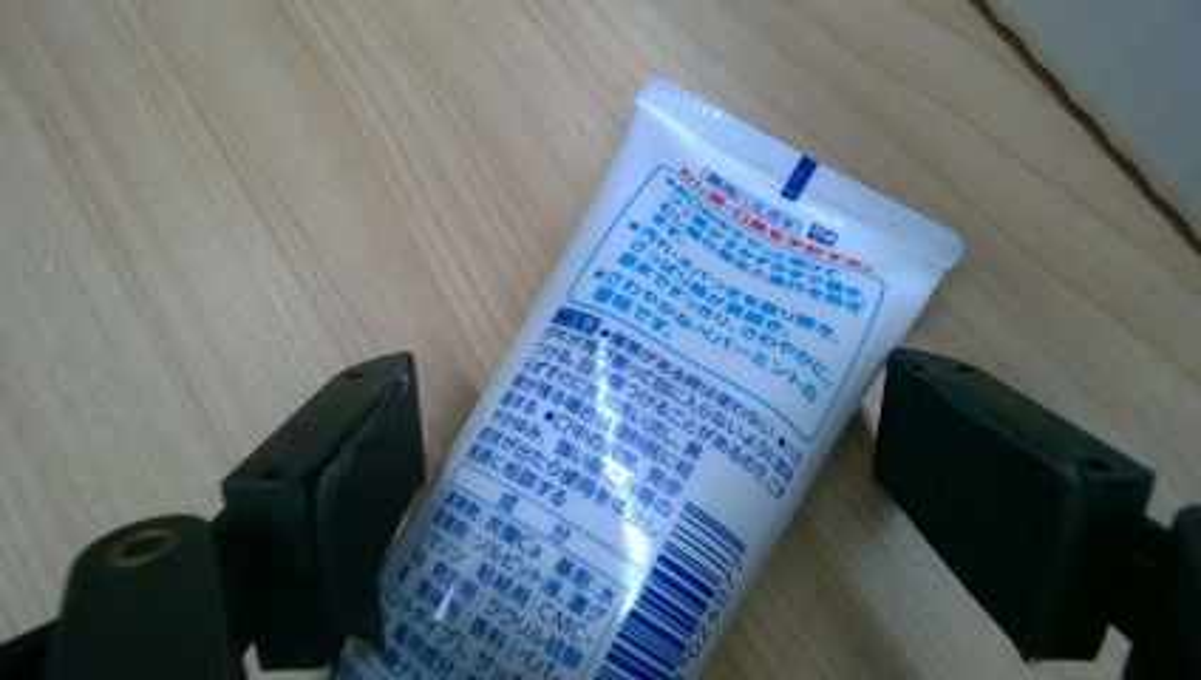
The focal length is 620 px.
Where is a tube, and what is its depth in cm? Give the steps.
Pixel: (667, 426)
Endpoints: (497, 374), (779, 530)
Size in pixels = √((779 - 497)² + (530 - 374)²) = 322 px
True size ≈ 4.8 cm
Distance = focal length · true size / size in pixels = 620 · 4.8 / 322 = 9.2 cm
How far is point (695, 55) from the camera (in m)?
0.12
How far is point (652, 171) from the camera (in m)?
0.11
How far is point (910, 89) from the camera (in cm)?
12.0
